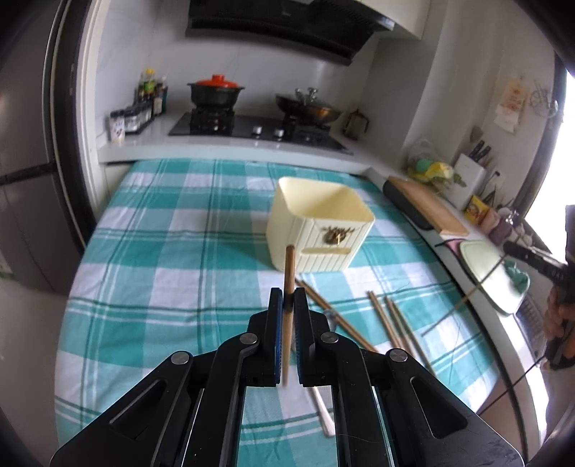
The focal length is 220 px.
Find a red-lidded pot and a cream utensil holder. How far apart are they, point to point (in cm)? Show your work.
Red-lidded pot: pixel (215, 91), depth ≈ 69.7 cm
Cream utensil holder: pixel (319, 224), depth ≈ 33.0 cm
Difference in the image plane ≈ 63.5 cm
Depth difference = 69.7 - 33.0 = 36.7 cm
Distance = sqrt(difference in the image plane^2 + depth difference^2) = sqrt(63.5^2 + 36.7^2) = 73.3 cm
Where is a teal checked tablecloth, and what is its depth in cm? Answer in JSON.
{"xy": [161, 258], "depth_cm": 34.9}
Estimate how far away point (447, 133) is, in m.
0.792
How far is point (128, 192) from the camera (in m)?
0.462
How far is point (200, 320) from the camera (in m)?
0.289
